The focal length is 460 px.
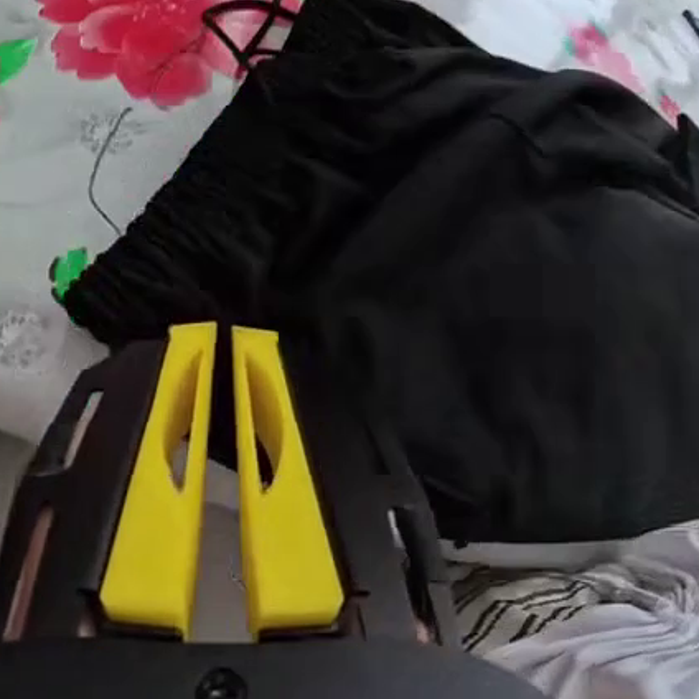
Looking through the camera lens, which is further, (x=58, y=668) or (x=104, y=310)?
(x=104, y=310)

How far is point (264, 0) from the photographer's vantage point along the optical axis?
0.343m

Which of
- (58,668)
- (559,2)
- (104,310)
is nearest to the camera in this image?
(58,668)

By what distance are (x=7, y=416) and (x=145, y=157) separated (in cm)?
20.2

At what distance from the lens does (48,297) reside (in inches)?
9.46

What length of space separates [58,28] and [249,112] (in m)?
0.201

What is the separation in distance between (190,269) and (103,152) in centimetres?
12.9

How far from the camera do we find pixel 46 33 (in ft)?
0.866

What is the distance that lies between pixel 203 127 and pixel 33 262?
158mm

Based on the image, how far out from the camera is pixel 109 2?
11.34 inches

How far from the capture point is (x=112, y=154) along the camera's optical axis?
0.900 ft

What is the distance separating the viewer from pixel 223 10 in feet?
1.074

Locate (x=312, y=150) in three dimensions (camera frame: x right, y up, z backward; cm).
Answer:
(-1.9, 12.1, -26.9)

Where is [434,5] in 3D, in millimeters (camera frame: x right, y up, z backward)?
(115, 372, -434)

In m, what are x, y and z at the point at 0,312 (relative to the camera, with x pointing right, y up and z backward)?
(-0.210, 0.022, -0.227)

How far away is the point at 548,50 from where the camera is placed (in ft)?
1.659

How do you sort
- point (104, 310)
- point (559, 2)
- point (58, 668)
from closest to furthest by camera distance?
point (58, 668) → point (104, 310) → point (559, 2)

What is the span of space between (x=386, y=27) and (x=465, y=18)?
0.602 ft

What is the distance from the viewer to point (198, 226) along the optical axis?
241mm

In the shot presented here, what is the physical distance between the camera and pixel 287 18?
35.0cm

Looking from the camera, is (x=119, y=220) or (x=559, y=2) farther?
(x=559, y=2)

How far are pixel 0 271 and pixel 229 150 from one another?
0.540ft
